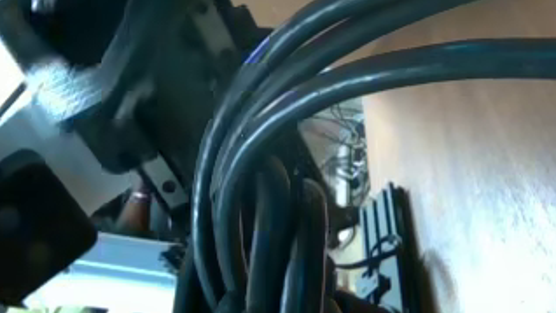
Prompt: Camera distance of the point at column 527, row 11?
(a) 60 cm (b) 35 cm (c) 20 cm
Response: a

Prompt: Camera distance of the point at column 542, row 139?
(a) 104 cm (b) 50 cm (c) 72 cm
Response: b

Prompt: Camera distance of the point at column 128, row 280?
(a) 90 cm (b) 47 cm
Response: b

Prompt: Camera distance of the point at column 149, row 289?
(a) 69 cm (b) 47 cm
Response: b

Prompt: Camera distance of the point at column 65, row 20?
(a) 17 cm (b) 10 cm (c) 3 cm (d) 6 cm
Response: a

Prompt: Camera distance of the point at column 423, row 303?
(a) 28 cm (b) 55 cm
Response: b

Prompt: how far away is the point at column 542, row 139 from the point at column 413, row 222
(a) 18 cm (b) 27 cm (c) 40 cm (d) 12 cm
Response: a

